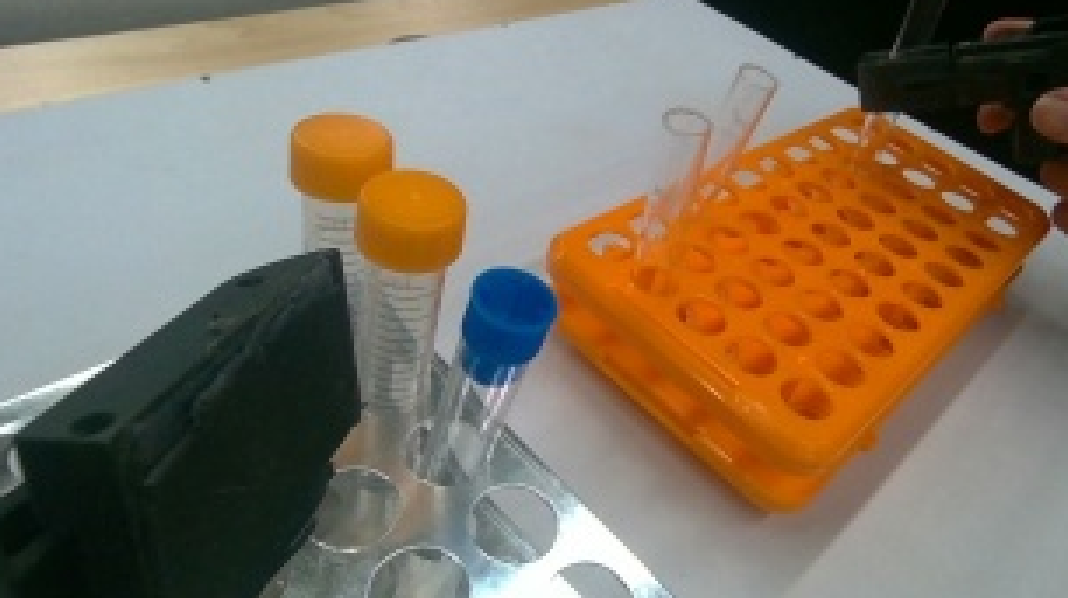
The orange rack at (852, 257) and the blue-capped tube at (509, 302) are twenty-one centimetres apart.
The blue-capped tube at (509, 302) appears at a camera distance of fourteen centimetres.
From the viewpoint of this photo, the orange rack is thirty-one centimetres away.
